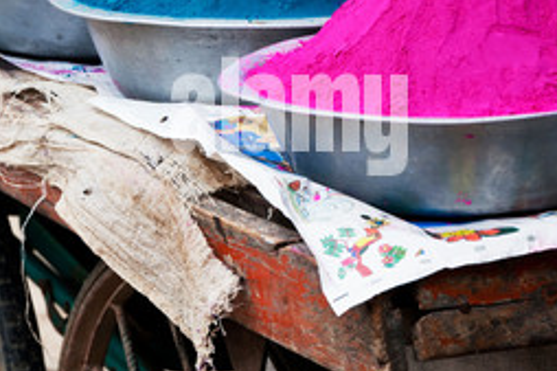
If I'm looking through this camera, how far away is the metal bowl at (172, 47)?
(a) 265cm
(b) 158cm
(c) 444cm
(d) 744cm
-> (a) 265cm
How long would a straight line from the wooden plank at (312, 317) to the metal bowl at (172, 47) be?
(a) 44cm
(b) 21cm
-> (a) 44cm
Report the depth value at the spot at pixel (520, 167).
(a) 163cm
(b) 229cm
(c) 116cm
(d) 83cm
-> (b) 229cm
how far the spot at pixel (246, 139) from the spot at pixel (93, 156)
(a) 36cm
(b) 21cm
-> (b) 21cm
what depth is the wooden plank at (312, 317) at
(a) 234cm
(b) 1074cm
(c) 109cm
(d) 502cm
-> (a) 234cm
